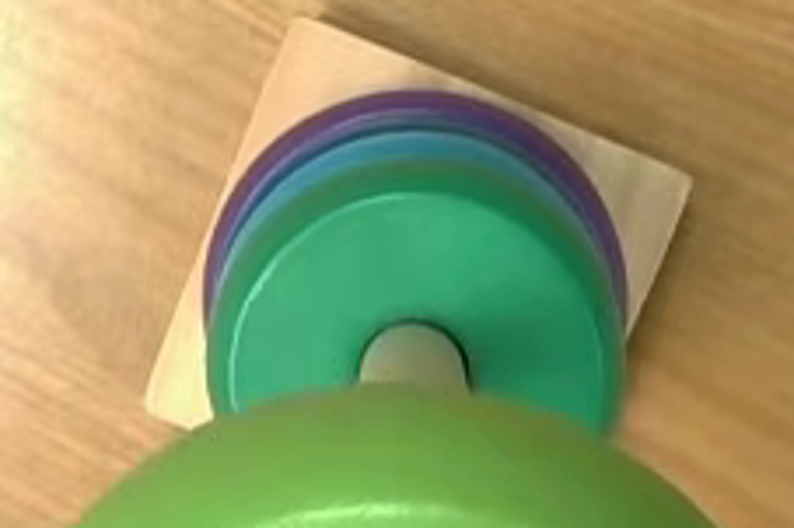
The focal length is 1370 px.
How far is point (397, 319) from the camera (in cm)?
18.8
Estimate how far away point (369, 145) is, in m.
0.207
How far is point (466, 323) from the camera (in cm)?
18.9
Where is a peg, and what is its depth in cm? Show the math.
Location: (414, 354)
Edge pixels: (365, 349), (462, 361)
Size in the image = √((462 − 365)² + (361 − 349)²) = 98 px
Real size ≈ 1.3 cm
Distance from the camera = focal length × real size ÷ size in the image = 1370 × 1.3 ÷ 98 = 18.2 cm
